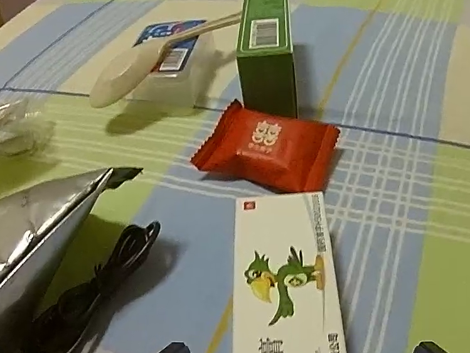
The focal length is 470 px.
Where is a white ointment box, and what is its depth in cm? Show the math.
Position in the image: (291, 318)
Opposite edges: (233, 340), (343, 334)
Size in the image = √((343 - 233)² + (340 - 334)²) = 110 px
Physical size ≈ 4.3 cm
Depth = focal length × physical size / size in the image = 470 × 4.3 / 110 = 18.4 cm
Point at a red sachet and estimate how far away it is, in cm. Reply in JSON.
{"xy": [266, 145], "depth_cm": 24.3}
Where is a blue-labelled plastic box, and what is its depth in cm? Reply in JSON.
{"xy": [172, 66], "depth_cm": 28.1}
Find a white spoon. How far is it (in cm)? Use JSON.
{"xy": [122, 76], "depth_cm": 26.9}
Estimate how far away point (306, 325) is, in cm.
18.4
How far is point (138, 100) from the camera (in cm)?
31.2
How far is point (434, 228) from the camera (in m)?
0.225
